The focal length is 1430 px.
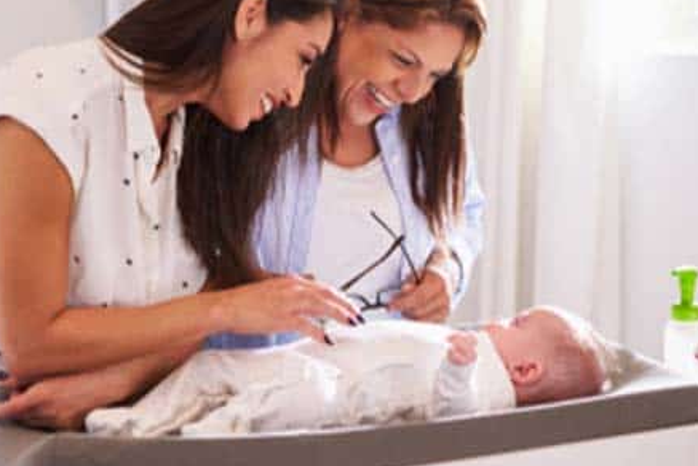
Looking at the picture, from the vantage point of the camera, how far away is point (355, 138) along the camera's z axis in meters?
2.10

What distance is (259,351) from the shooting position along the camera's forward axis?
5.40ft

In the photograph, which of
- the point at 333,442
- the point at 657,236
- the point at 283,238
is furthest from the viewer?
the point at 657,236

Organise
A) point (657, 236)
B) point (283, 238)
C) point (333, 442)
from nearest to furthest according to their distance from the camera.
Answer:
point (333, 442) → point (283, 238) → point (657, 236)

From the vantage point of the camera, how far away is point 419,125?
209 cm

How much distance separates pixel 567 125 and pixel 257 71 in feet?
5.20

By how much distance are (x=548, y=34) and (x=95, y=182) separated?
1.74 meters

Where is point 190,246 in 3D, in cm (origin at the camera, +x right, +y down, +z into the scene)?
(-18, 2, 165)

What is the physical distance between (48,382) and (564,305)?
68.5 inches

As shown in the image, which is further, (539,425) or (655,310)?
(655,310)

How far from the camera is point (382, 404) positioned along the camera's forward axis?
1.61m

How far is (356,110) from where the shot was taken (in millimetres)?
2019

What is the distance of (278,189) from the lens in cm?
187

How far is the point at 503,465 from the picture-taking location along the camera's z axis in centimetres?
153

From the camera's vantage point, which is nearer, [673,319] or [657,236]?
[673,319]

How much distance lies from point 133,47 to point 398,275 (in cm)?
64

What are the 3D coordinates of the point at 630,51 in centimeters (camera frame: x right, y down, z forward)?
(61, -39, 307)

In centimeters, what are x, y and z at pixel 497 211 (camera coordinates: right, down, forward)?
(33, -5, 314)

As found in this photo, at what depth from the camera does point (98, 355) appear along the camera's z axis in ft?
5.04

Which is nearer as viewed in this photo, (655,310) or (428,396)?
(428,396)

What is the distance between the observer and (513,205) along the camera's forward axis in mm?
3114

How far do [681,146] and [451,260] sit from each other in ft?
3.53

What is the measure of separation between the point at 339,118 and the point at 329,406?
0.60 metres
